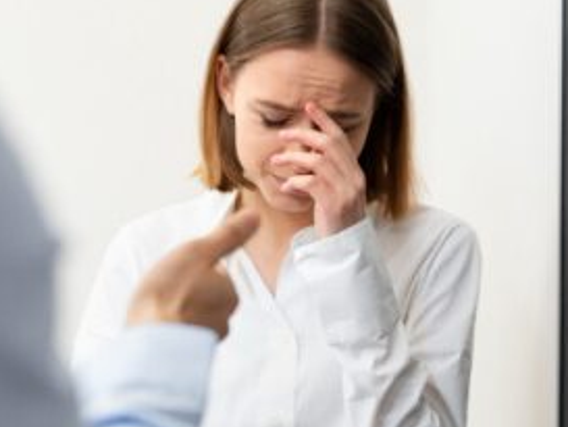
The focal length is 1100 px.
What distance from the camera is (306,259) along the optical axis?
1346 mm

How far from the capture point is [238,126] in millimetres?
1452

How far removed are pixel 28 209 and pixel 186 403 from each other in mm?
212

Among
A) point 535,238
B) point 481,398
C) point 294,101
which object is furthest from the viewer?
point 481,398

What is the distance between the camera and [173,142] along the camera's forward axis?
7.90 ft

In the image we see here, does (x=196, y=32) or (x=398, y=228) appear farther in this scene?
(x=196, y=32)

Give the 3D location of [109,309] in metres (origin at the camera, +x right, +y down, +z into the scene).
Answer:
(-0.23, 0.12, 1.43)

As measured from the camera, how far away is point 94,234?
240 cm

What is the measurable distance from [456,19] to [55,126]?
0.89 metres

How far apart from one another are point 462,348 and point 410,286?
110mm

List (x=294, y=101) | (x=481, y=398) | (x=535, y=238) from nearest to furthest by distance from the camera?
(x=294, y=101) → (x=535, y=238) → (x=481, y=398)

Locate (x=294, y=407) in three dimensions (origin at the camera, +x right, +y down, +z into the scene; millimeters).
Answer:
(13, 244, 1380)

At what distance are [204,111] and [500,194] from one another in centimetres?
59

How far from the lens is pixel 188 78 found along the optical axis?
2.40 meters

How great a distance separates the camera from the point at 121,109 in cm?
240

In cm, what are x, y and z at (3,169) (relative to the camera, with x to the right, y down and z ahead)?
(-11, -2, 45)

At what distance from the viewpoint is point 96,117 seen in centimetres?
240

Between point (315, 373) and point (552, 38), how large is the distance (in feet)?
1.96

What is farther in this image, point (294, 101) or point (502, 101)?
point (502, 101)

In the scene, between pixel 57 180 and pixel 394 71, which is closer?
pixel 394 71

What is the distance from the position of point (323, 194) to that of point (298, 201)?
0.10m

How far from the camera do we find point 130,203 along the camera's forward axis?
7.89ft

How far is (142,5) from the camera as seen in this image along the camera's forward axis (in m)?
2.39
